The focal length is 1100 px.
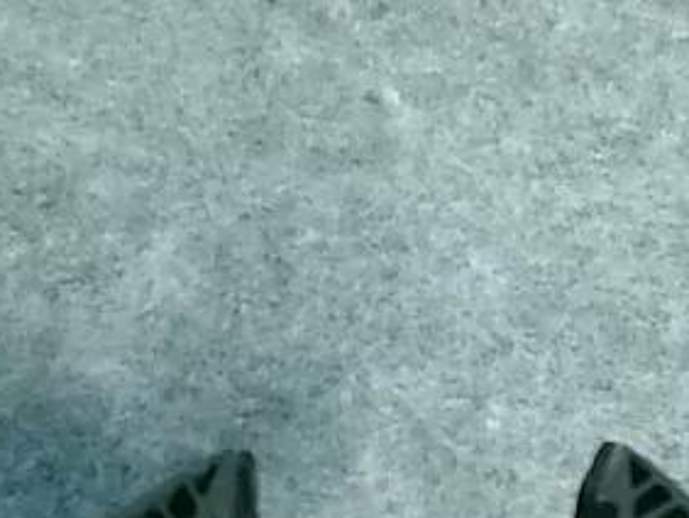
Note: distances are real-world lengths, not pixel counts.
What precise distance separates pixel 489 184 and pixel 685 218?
38mm

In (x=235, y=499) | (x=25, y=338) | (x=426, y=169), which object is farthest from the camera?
(x=426, y=169)

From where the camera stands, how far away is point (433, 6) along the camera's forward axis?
22.7 cm

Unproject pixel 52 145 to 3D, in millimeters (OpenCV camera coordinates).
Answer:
(-52, -20, 198)

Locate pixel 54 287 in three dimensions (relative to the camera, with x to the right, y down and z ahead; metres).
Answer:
(-0.049, 0.005, 0.186)

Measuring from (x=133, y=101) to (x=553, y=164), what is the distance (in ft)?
0.265

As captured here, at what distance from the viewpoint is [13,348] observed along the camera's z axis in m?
0.180

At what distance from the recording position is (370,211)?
202mm

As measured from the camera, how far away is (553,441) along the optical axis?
18.5 centimetres

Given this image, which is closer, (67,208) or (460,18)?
(67,208)

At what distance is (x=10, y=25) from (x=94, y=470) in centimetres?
8.9

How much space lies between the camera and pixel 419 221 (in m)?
0.202

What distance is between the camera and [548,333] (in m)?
0.195

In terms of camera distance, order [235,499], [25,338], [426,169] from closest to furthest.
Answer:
[235,499]
[25,338]
[426,169]

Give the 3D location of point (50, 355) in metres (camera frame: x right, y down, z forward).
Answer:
(-0.048, 0.016, 0.180)

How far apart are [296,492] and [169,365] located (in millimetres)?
30

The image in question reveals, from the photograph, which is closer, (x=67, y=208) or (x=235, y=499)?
(x=235, y=499)

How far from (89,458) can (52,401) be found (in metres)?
0.011

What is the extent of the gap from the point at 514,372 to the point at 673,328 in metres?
0.032

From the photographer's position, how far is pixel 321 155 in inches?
8.10

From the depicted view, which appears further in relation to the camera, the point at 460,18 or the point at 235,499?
the point at 460,18

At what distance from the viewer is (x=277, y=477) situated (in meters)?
0.176

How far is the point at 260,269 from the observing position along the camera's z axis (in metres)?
0.193
